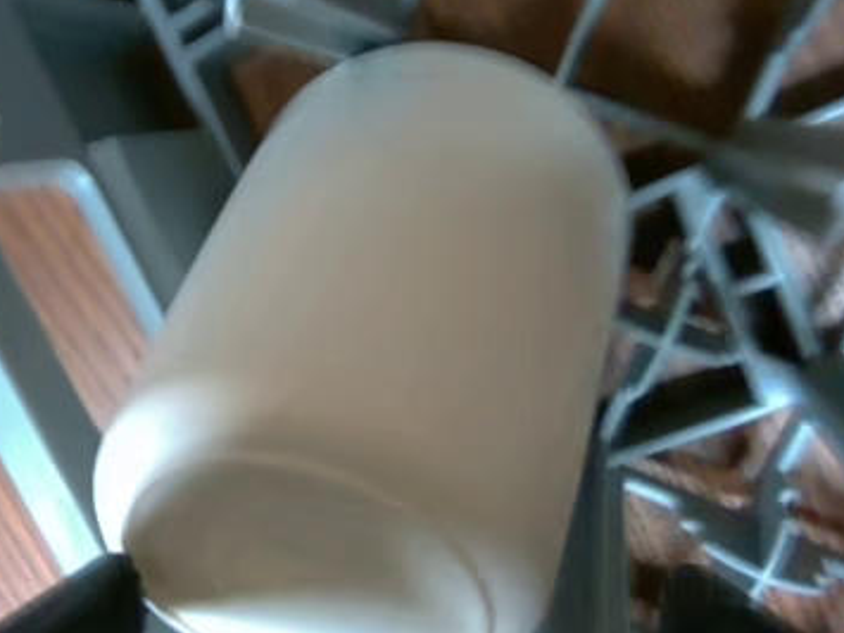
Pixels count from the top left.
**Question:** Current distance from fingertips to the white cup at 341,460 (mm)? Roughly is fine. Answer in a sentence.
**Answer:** Distance is 21 millimetres.

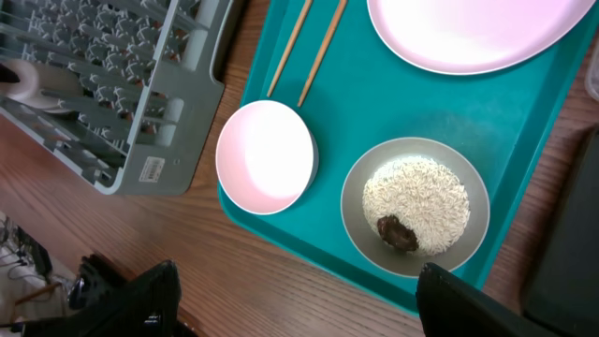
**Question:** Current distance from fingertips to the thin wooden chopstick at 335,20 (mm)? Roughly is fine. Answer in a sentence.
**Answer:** Distance is 311 millimetres.

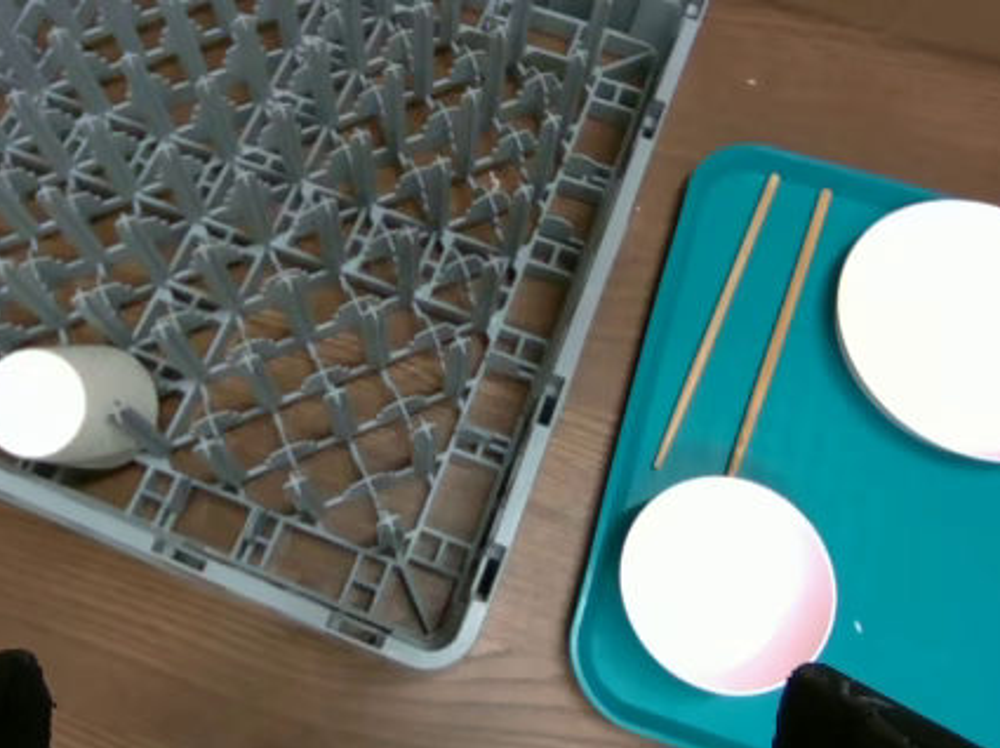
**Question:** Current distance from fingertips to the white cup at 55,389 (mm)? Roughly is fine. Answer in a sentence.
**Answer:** Distance is 353 millimetres.

